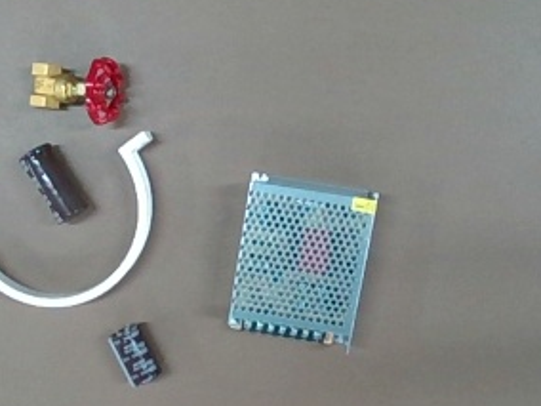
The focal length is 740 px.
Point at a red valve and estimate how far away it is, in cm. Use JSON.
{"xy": [103, 84], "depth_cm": 56.1}
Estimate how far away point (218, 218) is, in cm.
61.4
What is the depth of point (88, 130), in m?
0.608
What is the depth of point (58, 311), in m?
0.635
